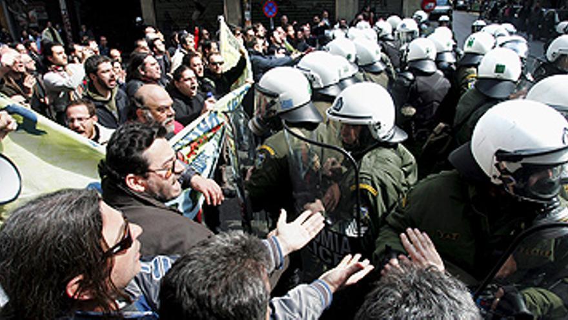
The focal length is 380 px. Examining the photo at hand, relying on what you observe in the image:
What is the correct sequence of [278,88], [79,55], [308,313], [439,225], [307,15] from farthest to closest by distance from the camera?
1. [307,15]
2. [79,55]
3. [278,88]
4. [439,225]
5. [308,313]

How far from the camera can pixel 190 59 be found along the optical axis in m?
4.85

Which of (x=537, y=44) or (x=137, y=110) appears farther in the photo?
(x=537, y=44)

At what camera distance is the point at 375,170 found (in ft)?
6.59

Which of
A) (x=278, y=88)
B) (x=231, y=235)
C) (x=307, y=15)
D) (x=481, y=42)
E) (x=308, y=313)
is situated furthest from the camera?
(x=307, y=15)

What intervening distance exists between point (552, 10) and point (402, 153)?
18.9m

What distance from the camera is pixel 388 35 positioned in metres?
8.80

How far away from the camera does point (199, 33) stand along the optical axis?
39.3ft

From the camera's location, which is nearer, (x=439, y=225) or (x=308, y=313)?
(x=308, y=313)

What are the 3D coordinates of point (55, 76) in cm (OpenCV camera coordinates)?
(-255, -93, 424)

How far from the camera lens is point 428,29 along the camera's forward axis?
10.3m

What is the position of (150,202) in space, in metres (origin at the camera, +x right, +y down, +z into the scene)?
(-0.67, 0.21, 1.90)

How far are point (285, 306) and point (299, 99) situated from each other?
1575 millimetres

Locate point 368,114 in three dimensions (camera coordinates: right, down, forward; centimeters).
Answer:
(47, -25, 210)

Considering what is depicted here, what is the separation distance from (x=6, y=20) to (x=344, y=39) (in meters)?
21.6

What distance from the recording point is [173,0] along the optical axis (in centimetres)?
2241

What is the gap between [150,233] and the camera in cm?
173

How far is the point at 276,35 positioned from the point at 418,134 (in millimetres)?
5894

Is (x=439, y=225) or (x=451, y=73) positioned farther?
(x=451, y=73)

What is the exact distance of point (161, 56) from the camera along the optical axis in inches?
291

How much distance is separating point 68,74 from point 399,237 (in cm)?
551

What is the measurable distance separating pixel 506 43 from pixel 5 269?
6203 mm

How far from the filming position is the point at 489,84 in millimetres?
3723
